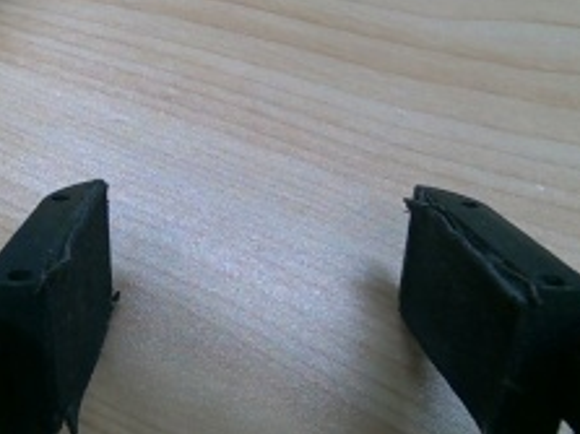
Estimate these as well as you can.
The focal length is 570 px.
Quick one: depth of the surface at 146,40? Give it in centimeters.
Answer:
13.5 cm
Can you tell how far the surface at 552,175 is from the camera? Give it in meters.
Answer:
0.131 m
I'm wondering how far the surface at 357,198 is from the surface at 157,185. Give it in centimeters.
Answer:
4.2 cm
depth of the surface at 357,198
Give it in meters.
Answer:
0.121 m
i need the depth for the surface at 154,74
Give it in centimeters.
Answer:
13.0 cm
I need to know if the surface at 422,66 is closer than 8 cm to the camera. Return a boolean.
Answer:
false
